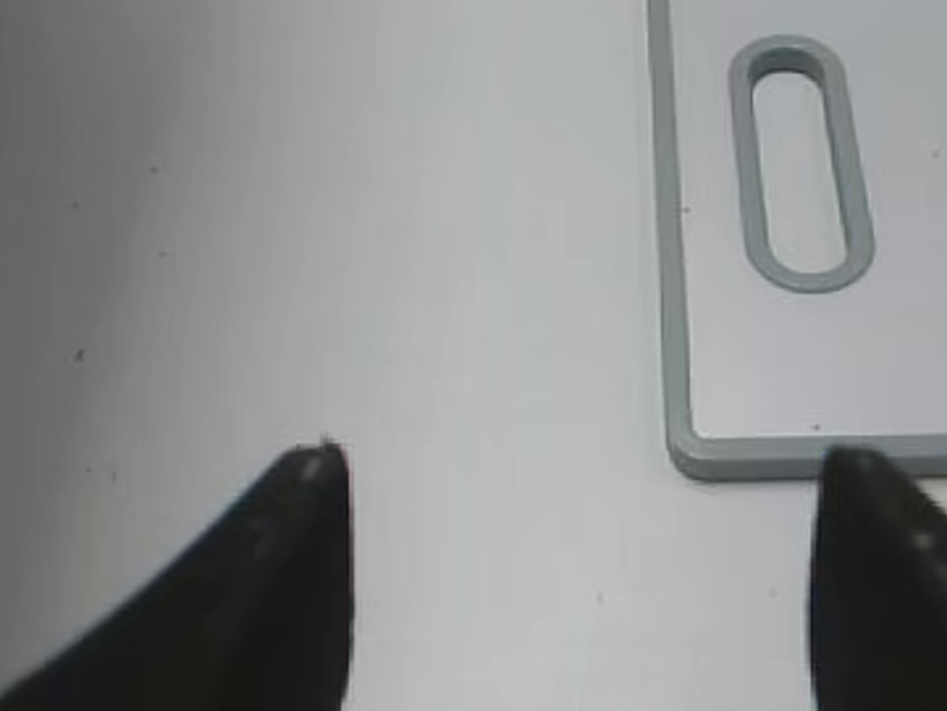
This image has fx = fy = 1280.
Based on this wrist cam shot, is the board at (943,373) left of where the TCP is now?
no

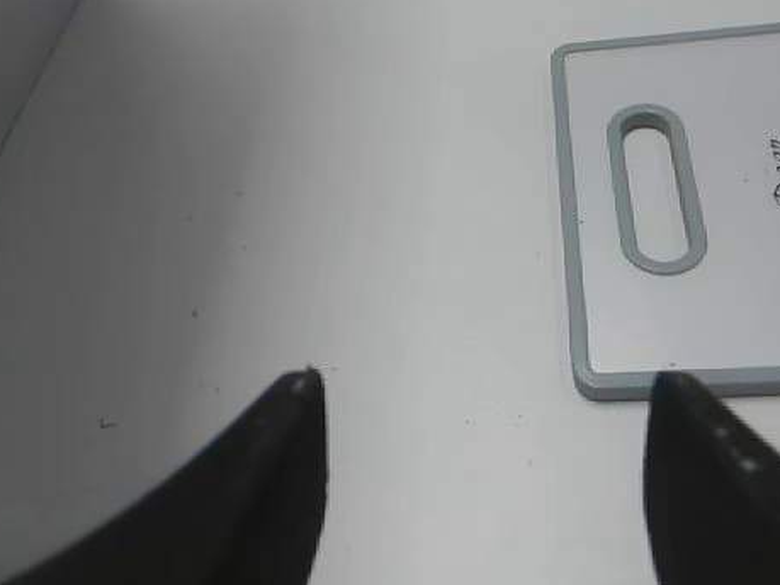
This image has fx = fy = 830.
Based on this wrist cam shot, is the cutting board at (736,323) left of where the TCP is now?
no

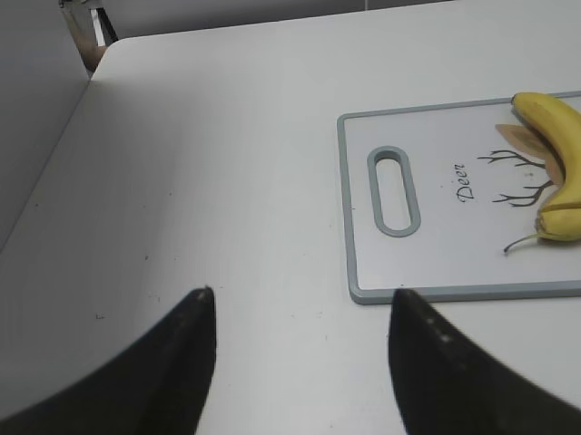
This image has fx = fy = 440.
Based on this wrist cam shot, is the board at (427,273) left of where the TCP is now?
no

